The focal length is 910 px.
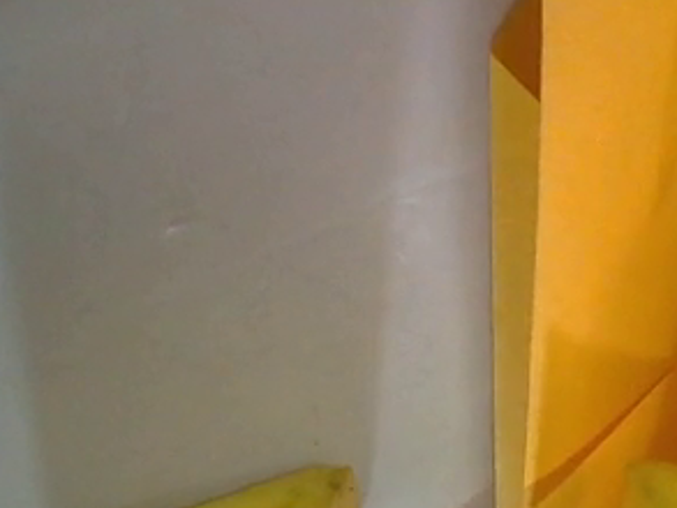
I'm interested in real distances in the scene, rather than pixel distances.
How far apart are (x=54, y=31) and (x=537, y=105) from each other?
4.6cm

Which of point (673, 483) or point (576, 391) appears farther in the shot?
point (576, 391)

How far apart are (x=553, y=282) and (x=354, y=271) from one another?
0.024m

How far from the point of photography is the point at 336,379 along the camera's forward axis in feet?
0.303

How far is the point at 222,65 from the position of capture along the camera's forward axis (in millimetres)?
77

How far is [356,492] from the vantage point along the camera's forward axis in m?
0.095

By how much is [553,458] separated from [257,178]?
5.1cm

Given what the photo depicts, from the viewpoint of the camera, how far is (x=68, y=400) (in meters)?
0.081

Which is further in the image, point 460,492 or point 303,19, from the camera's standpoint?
point 460,492

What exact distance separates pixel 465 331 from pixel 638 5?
0.040 metres

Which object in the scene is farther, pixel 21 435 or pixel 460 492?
pixel 460 492

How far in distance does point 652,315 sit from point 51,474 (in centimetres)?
6.7

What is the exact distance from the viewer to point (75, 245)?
0.077 metres

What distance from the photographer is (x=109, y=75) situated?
7.3cm

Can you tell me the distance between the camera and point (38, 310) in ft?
0.254

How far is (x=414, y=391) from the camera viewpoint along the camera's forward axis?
0.097 m

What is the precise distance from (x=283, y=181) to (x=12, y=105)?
0.023 metres

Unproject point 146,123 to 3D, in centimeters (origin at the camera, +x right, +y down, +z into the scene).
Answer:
(-1.5, -1.1, 7.6)

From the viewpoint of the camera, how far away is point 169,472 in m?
0.088

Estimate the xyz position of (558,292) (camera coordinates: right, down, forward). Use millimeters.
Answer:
(24, 4, 99)

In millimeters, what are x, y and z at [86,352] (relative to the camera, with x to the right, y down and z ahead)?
(-21, 8, 80)
